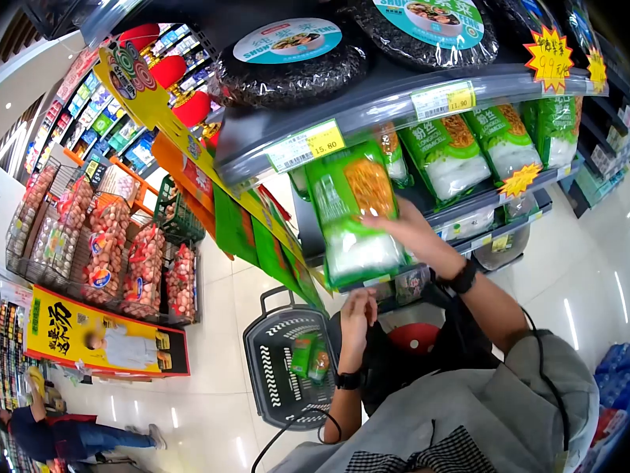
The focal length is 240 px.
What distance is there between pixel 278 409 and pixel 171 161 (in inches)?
40.19

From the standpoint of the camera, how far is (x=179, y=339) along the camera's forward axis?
145.4 cm

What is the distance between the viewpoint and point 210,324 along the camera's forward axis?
1.49 meters

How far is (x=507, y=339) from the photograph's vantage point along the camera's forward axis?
0.27 m

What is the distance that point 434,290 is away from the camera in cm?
35.1

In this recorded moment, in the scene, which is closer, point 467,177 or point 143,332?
point 467,177

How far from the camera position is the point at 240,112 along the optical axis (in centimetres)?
32.1

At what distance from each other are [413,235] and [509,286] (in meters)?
1.29

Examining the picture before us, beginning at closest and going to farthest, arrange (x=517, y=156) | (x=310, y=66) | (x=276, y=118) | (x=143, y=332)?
(x=310, y=66), (x=276, y=118), (x=517, y=156), (x=143, y=332)

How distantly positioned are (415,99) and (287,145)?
0.16 m

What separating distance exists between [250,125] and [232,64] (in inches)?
3.59

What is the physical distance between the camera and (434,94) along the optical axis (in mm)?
215

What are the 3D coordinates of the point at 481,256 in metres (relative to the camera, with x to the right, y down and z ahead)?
(0.734, 0.078, 0.881)

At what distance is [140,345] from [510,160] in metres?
1.83

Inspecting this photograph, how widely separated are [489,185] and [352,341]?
1.453 feet

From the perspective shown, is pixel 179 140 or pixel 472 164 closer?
pixel 179 140

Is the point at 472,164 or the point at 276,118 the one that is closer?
the point at 276,118

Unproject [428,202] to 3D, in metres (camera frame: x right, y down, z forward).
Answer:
(0.254, -0.078, 0.495)

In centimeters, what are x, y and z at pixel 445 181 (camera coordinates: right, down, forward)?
(26.5, -11.3, 43.3)

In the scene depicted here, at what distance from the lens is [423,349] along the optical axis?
2.199ft

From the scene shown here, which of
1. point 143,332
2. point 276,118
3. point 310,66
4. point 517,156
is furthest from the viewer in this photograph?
point 143,332

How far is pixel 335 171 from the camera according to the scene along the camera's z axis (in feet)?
1.23

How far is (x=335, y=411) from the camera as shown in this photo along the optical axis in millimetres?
385
